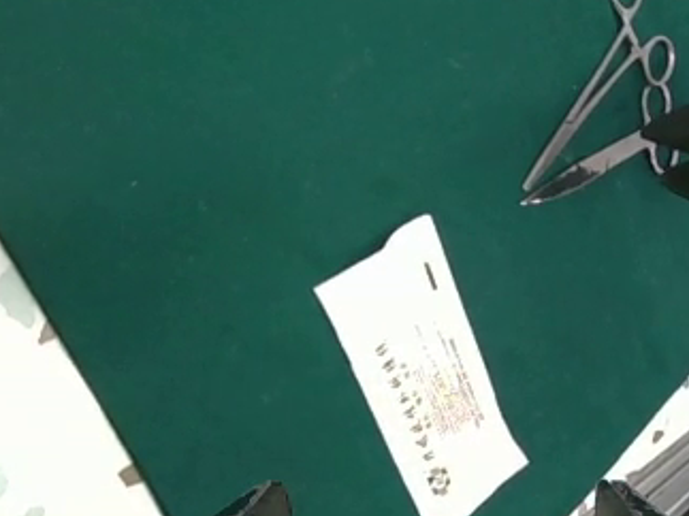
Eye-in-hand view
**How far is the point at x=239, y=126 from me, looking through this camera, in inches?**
11.3

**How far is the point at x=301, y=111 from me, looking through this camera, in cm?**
30.1

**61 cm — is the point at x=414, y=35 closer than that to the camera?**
Yep

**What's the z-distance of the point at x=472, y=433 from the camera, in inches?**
14.0

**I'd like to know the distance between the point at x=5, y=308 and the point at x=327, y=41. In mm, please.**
140

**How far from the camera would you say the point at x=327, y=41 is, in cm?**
30.7

